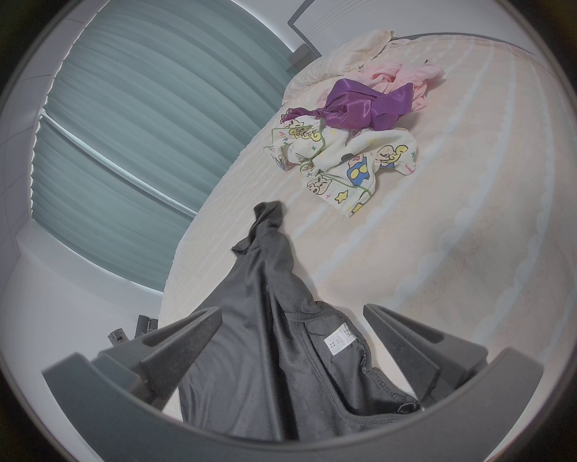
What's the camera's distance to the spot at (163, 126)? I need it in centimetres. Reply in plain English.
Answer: Roughly 93.1 cm.
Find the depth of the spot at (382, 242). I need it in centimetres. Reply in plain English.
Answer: About 14.9 cm from the camera.
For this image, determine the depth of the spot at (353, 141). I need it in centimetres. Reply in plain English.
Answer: 18.0 cm or so.
